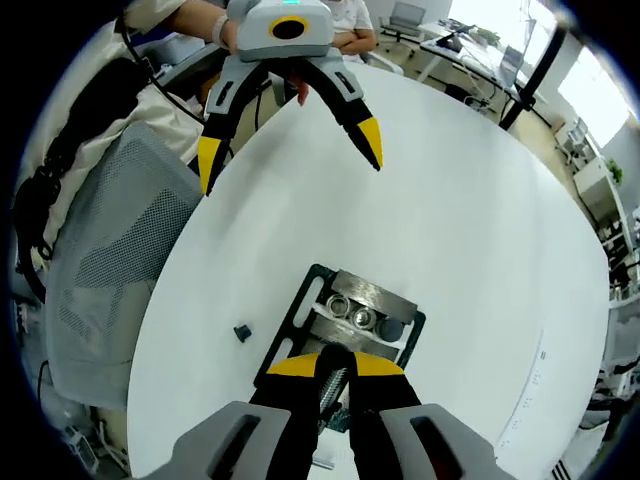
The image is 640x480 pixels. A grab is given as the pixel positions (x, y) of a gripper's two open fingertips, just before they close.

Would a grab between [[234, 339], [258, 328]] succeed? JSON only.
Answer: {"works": true}

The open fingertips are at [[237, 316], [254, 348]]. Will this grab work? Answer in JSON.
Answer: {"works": true}

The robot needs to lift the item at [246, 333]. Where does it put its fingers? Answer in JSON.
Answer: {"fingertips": [[233, 340], [258, 323]]}

